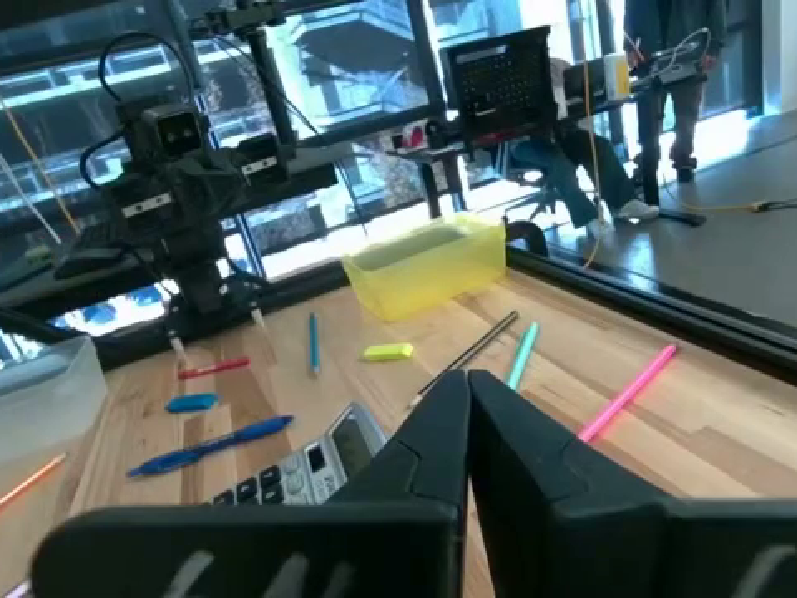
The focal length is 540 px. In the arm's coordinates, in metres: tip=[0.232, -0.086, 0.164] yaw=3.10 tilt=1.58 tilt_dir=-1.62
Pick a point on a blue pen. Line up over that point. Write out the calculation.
Blue pen: pixel (183, 457)
Where the gripper would land: below the image
Offset right in the image ≈ -0.257 m
Offset up in the image ≈ 0.286 m
Image right, in the arm's axes = (cos(yaw), sin(yaw)) = (cos(3.10), sin(3.10)) = (-0.999, 0.042)
Image up, in the arm's axes = (-sin(yaw), cos(yaw)) = (-0.042, -0.999)
Move = offset right × image right + offset up × image up = -0.257 × (-0.999, 0.042) + 0.286 × (-0.042, -0.999) = (0.245, -0.297) m
Goal = tip + move = (0.232, -0.086) + (0.245, -0.297) = (0.477, -0.383) m
Length of the move = √(0.245² + (-0.297)²) = 0.385 m
Already lined up (within 0.02 m)? 0.385 ≥ 0.02, so no
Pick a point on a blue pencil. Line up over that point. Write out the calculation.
Blue pencil: pixel (533, 329)
Where the gripper would land: below the image
Offset right in the image ≈ 0.063 m
Offset up in the image ≈ 0.374 m
Image right, in the arm's axes = (cos(yaw), sin(yaw)) = (cos(3.10), sin(3.10)) = (-0.999, 0.042)
Image up, in the arm's axes = (-sin(yaw), cos(yaw)) = (-0.042, -0.999)
Move = offset right × image right + offset up × image up = 0.063 × (-0.999, 0.042) + 0.374 × (-0.042, -0.999) = (-0.079, -0.371) m
Goal = tip + move = (0.232, -0.086) + (-0.079, -0.371) = (0.153, -0.457) m
Length of the move = √((-0.079)² + (-0.371)²) = 0.379 m
Already lined up (within 0.02 m)? 0.379 ≥ 0.02, so no
